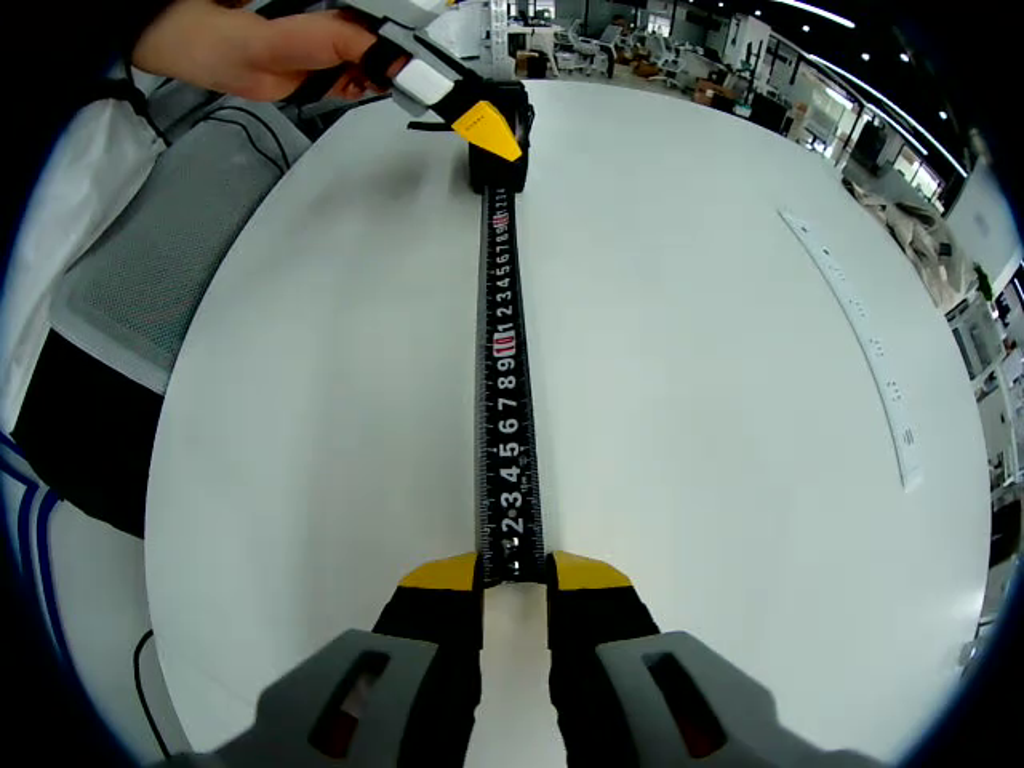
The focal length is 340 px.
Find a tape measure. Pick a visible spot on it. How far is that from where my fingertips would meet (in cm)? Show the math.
Where the fingertips would meet: at (528, 550), depth ≈ 12.5 cm
Tape measure: at (509, 528), depth ≈ 11.5 cm
Forward = object depth − fingertip depth = 11.5 − 12.5 = -1.0 cm
Right of the fingertips ≈ -0.7 cm
Down from the fingertips ≈ -1.4 cm
Distance = √(forward² + right² + down²) = √((-1.0)² + (-0.7)² + (-1.4)²) = 1.9 cm
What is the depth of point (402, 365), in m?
0.163
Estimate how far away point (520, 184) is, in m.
0.214
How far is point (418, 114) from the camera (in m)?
0.155
